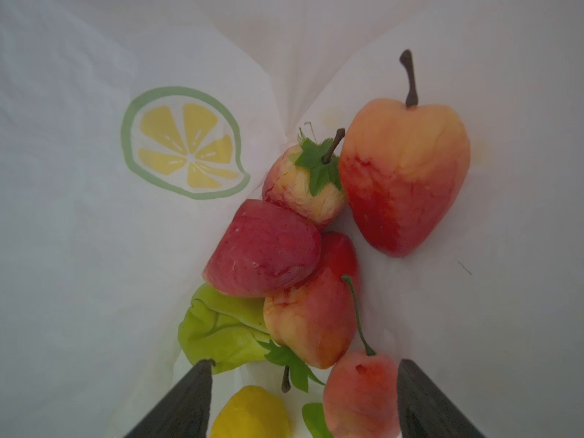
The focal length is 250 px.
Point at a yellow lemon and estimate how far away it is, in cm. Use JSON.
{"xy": [250, 413], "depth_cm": 15.3}
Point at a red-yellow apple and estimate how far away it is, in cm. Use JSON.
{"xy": [402, 178], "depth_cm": 10.3}
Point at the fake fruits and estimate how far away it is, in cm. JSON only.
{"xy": [303, 265], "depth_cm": 12.6}
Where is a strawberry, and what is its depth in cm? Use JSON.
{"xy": [303, 185], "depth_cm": 14.0}
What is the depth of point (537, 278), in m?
0.097
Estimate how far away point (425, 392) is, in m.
0.071
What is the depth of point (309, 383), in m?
0.157
